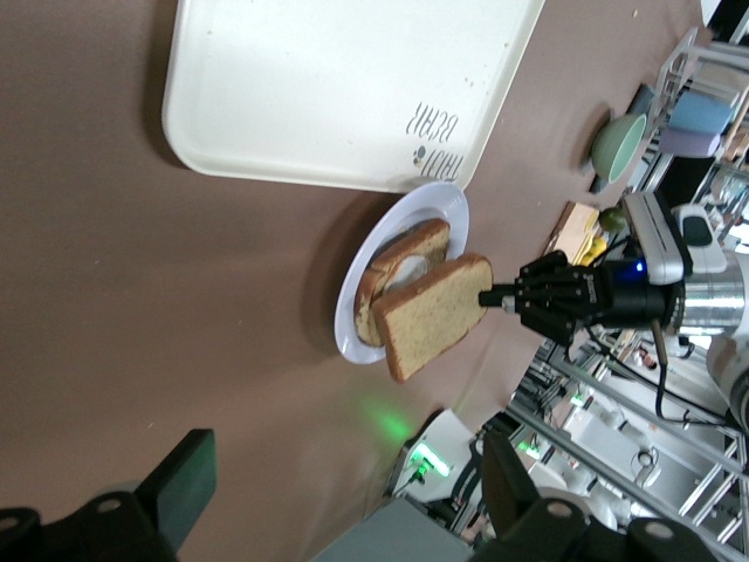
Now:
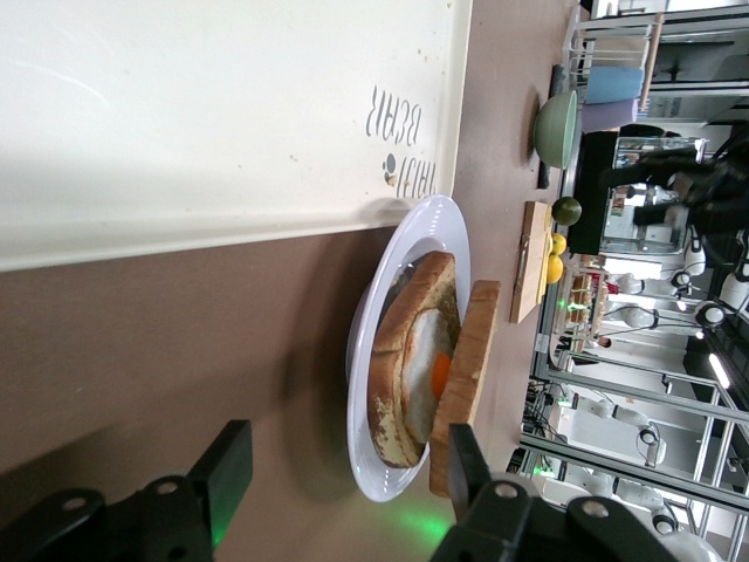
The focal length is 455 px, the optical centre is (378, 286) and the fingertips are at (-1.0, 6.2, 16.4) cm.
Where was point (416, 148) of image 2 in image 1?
[446, 144]
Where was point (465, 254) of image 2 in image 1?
[464, 228]
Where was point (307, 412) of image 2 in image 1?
[318, 298]
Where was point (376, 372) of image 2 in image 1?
[366, 279]
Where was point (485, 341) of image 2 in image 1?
[440, 278]
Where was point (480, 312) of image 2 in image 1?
[452, 265]
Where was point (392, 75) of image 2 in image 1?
[437, 95]
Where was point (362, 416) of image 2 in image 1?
[349, 300]
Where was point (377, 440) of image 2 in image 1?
[356, 320]
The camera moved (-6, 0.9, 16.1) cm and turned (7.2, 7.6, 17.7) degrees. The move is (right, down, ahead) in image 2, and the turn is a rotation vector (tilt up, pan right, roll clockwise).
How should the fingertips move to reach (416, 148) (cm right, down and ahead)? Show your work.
Match in image 1: (446, 144)
Lens distortion: small
Corrected for the turn = (446, 144) rotated by (-7.2, -7.6, -17.7) degrees = (349, 200)
Shift in x = 349 − 416 = -67 px
Pixels from centre = 349 − 378 = -29 px
Depth = (focal length × move right − pixels from centre × move ahead) ÷ shift = (455 × (-6) − (-29) × 16.1) ÷ (-67) = (-2730 − (-466.9)) ÷ (-67) = -2263.1 ÷ (-67) = 33.8 cm
Right of the camera = (x − centre x) × depth ÷ focal length = (416 − 378) × 33.8 ÷ 455 = 2.8 cm
Down from the camera = (y − centre y) × depth ÷ focal length = (148 − 286) × 33.8 ÷ 455 = -10.3 cm
From the fingertips = (right, down, depth) − fingertips = (2.8, -10.3, 33.8) − (-1.0, 6.2, 16.4) = (3.8, -16.5, 17.4) cm
Between the fingers? no
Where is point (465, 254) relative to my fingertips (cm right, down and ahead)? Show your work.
Match in image 1: (464, 228)
Lens distortion: small
Corrected for the turn = (464, 228) rotated by (-7.2, -7.6, -17.7) degrees = (391, 271)
Shift in x = 391 − 465 = -74 px
Pixels from centre = 391 − 378 = 13 px
Depth = (focal length × move right − pixels from centre × move ahead) ÷ shift = (455 × (-6) − 13 × 16.1) ÷ (-74) = (-2730 − 209.3) ÷ (-74) = -2939.3 ÷ (-74) = 39.7 cm
Right of the camera = (x − centre x) × depth ÷ focal length = (465 − 378) × 39.7 ÷ 455 = 7.6 cm
Down from the camera = (y − centre y) × depth ÷ focal length = (254 − 286) × 39.7 ÷ 455 = -2.8 cm
From the fingertips = (right, down, depth) − fingertips = (7.6, -2.8, 39.7) − (-1.0, 6.2, 16.4) = (8.6, -9.0, 23.3) cm
Between the fingers? no
